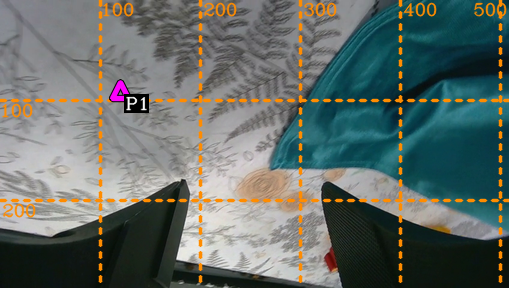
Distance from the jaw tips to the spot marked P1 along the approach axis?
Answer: 1.0 cm.
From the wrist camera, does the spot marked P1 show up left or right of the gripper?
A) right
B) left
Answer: B) left
